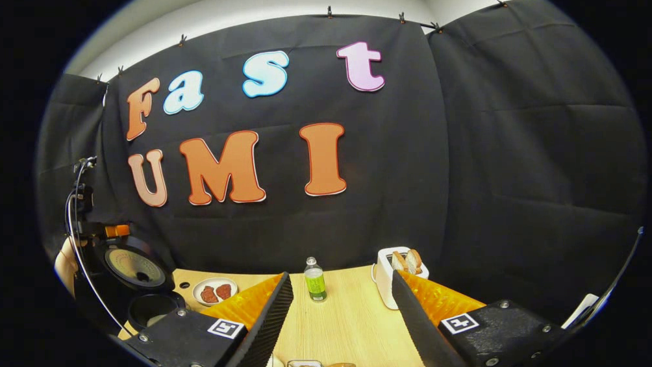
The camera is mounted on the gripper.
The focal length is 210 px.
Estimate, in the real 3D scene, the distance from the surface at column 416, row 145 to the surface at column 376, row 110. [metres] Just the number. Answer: 0.237
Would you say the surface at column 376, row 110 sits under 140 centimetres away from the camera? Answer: Yes.
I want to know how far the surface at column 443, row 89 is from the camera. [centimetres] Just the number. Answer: 76.6
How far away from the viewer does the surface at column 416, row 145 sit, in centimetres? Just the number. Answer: 79.4
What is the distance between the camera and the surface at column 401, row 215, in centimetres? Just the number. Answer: 83.8
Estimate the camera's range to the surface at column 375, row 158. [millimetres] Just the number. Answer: 787
